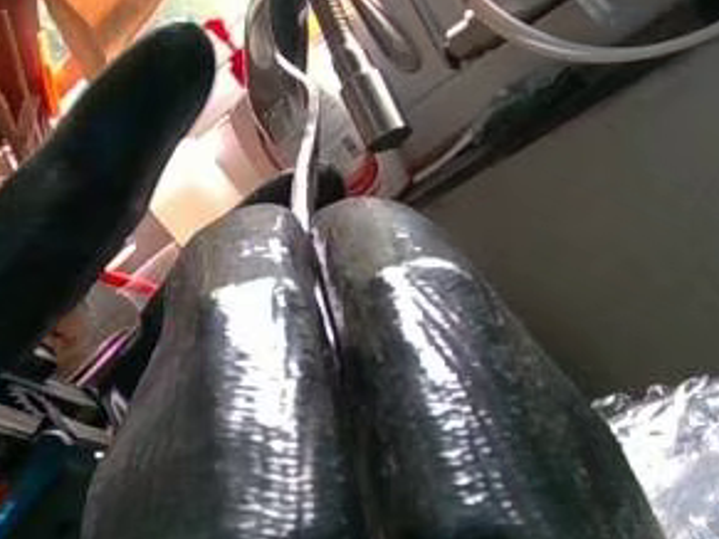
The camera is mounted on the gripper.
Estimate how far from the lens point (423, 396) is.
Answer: Looks like 6.4 cm.
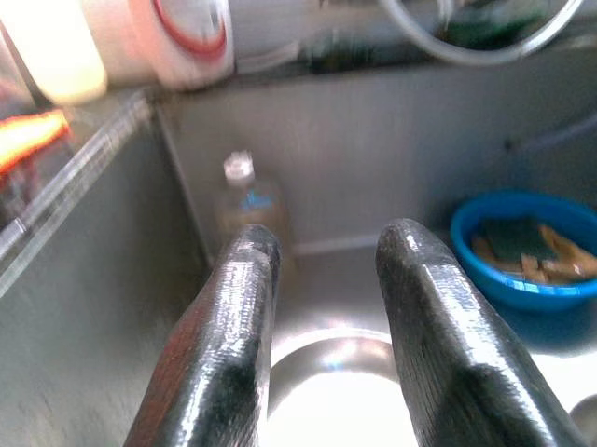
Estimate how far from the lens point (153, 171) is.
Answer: Looks like 35.0 cm.
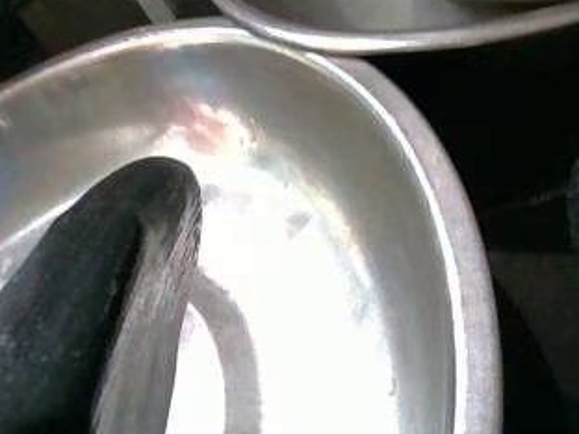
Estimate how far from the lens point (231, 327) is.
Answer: Looks like 15.2 cm.
